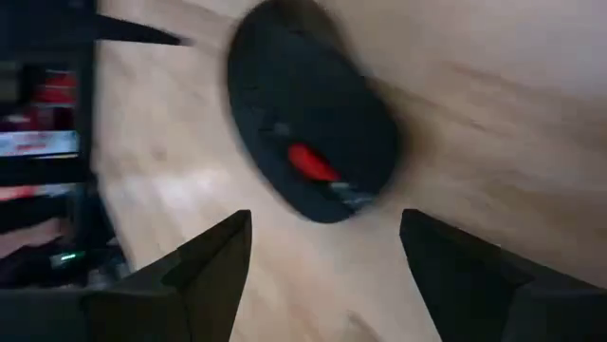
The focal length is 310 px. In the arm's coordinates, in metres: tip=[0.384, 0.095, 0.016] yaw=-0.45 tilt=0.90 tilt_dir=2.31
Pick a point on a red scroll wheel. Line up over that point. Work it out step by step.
Red scroll wheel: at (310, 162)
Going straight down, the gripper lands at: (344, 220)
Error right in the image ≈ -0.010 m
Error up in the image ≈ 0.022 m
Image right, in the arm's axes = (cos(yaw), sin(yaw)) = (cos(-0.45), sin(-0.45)) = (0.900, -0.435)
Image up, in the arm's axes = (-sin(yaw), cos(yaw)) = (0.435, 0.900)
Move = error right × image right + error up × image up = -0.010 × (0.900, -0.435) + 0.022 × (0.435, 0.900) = (0.001, 0.024) m
Goal = tip + move = (0.384, 0.095) + (0.001, 0.024) = (0.385, 0.119) m
Length of the move = √(0.001² + 0.024²) = 0.024 m
Already lined up (within 0.02 m)? 0.024 ≥ 0.02, so no
